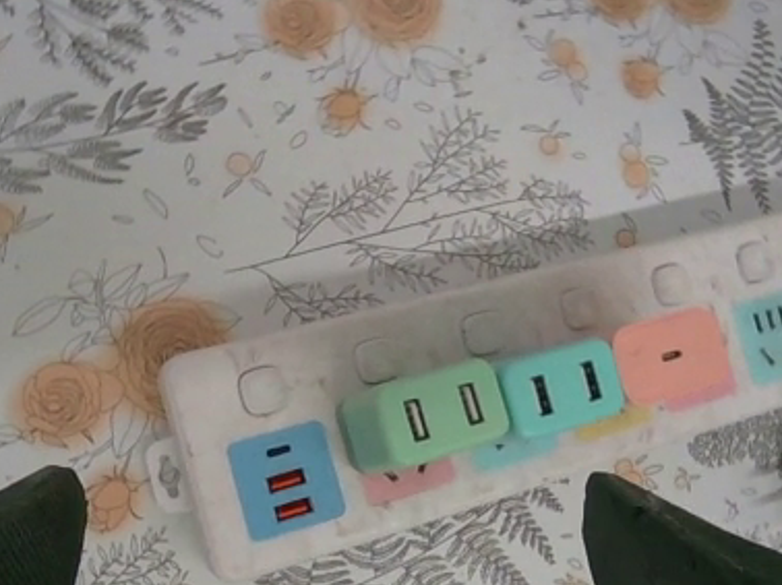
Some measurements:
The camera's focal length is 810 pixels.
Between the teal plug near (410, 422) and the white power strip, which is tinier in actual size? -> the teal plug
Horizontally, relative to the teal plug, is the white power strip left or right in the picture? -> left
